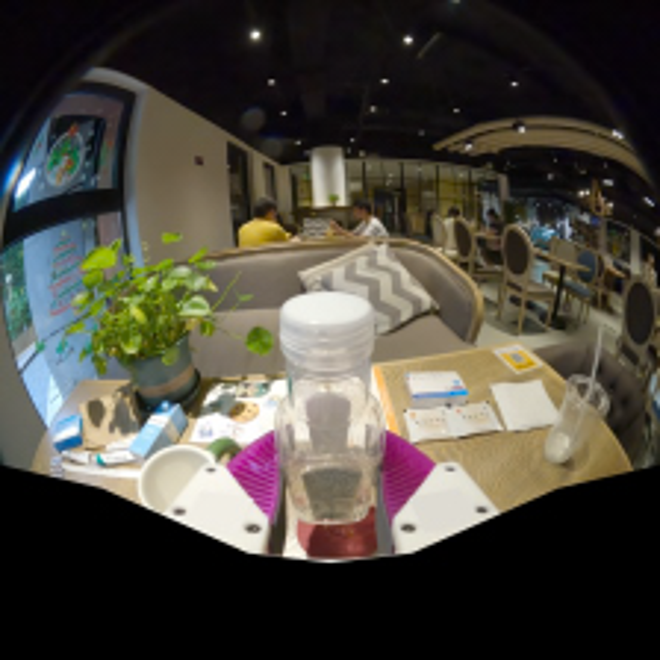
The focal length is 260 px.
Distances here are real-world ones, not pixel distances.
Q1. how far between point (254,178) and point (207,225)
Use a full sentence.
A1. A straight line from point (254,178) to point (207,225) would be 217.1 centimetres long.

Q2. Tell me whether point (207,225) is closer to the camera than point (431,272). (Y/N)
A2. N

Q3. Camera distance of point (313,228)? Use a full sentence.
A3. Looking through the camera, point (313,228) is about 356.7 centimetres away.

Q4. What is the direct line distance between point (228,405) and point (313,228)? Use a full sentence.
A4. In the real scene, point (228,405) and point (313,228) are separated by 355.9 centimetres, point to point.

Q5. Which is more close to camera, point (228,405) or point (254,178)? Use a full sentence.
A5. From the camera's viewpoint, the closer of point (228,405) and point (254,178) is point (228,405).

